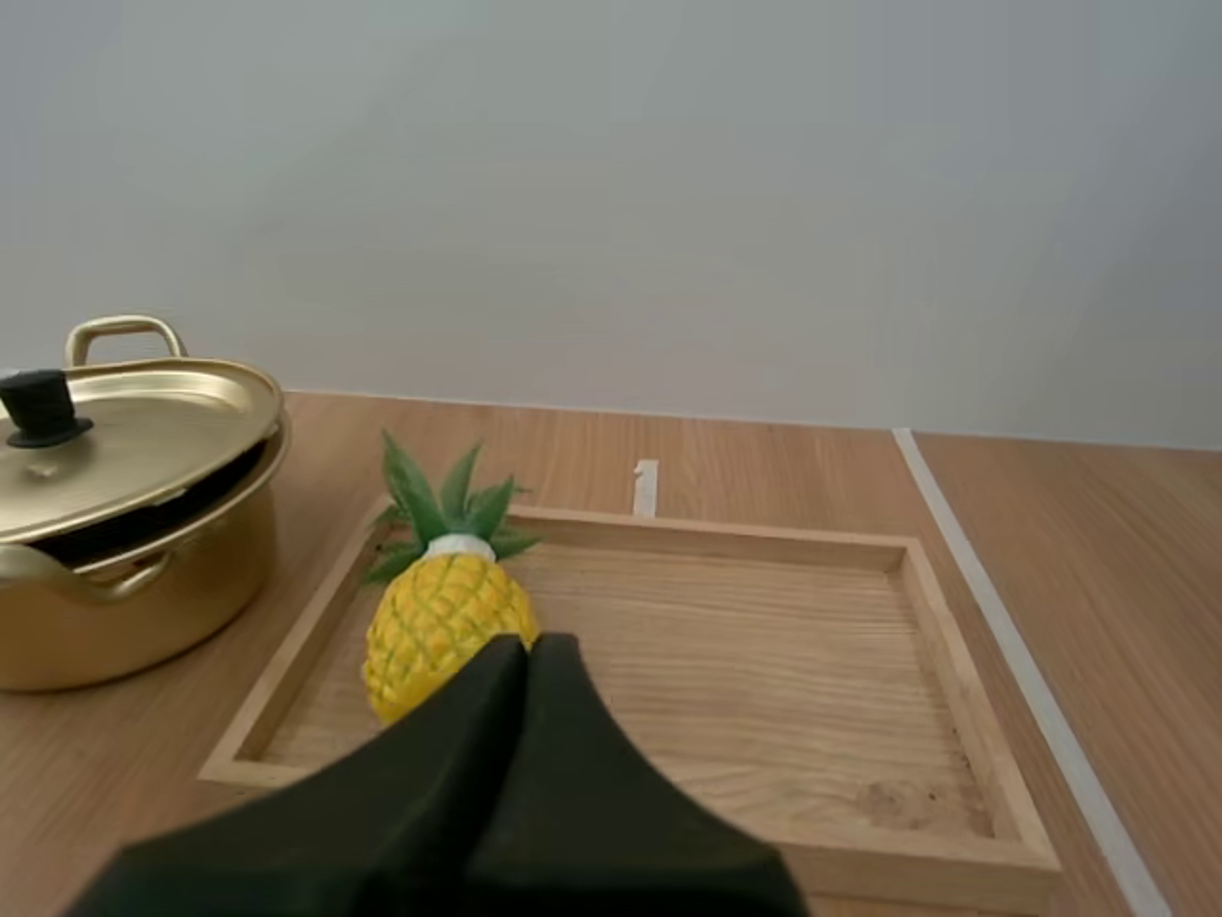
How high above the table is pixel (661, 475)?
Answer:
approximately 0.0 inches
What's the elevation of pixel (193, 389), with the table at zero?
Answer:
approximately 2.8 inches
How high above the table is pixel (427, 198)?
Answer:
approximately 5.2 inches
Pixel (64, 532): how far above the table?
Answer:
approximately 3.3 inches
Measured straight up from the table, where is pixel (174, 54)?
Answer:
approximately 8.0 inches
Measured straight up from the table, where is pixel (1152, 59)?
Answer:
approximately 8.6 inches
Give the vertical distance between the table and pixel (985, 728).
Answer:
approximately 0.9 inches
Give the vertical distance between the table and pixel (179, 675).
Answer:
approximately 0.0 inches
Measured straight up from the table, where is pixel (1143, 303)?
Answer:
approximately 3.7 inches
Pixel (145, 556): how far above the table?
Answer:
approximately 2.4 inches
